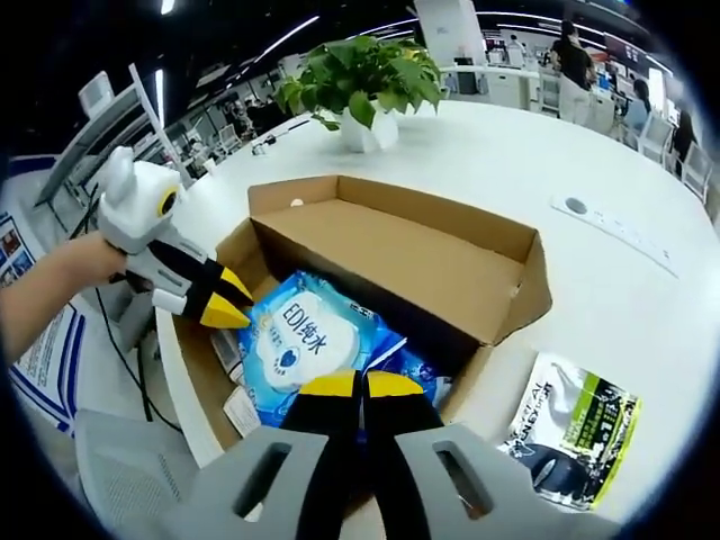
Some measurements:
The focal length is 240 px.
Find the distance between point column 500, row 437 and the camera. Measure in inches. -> It's 5.0 in away.
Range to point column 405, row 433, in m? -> Approximately 0.057 m.
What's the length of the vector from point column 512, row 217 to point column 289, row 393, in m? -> Best guess: 0.322 m.
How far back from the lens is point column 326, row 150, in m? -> 0.630 m or so.
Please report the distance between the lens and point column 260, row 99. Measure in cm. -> The depth is 466.2 cm.
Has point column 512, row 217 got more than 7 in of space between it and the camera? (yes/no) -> yes
